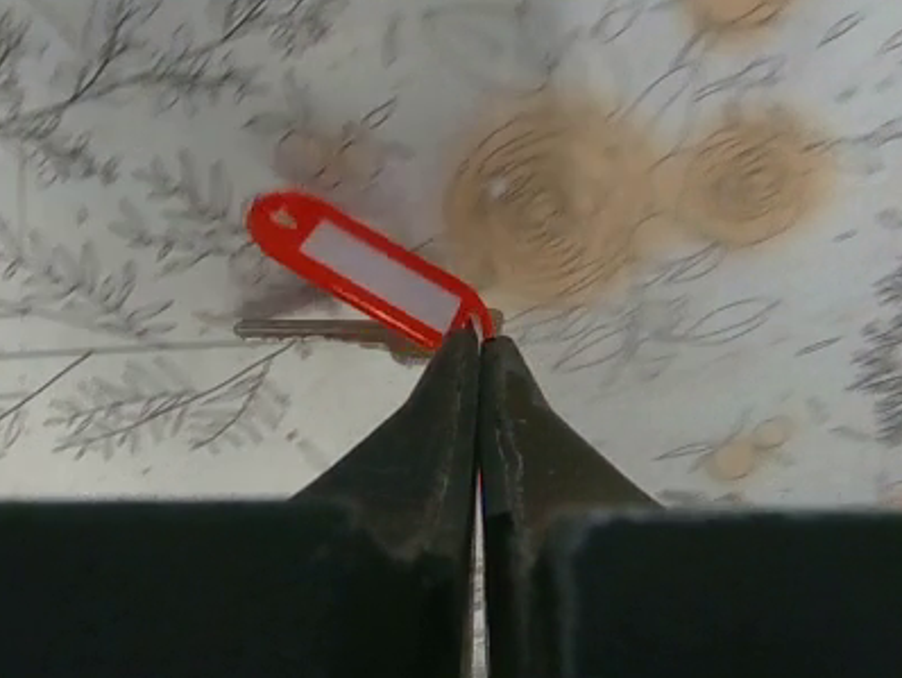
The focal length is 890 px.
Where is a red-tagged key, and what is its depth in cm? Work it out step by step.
Pixel: (309, 236)
Opposite edges: (353, 304), (389, 241)
Span in pixels = sqrt((389 - 353)**2 + (304 - 241)**2) = 73 px
Actual span ~ 1.5 cm
Distance from the camera = focal length * actual span / span in pixels = 890 * 1.5 / 73 = 18.3 cm
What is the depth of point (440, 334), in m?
0.179
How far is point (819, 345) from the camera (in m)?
0.196
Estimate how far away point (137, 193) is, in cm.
16.4
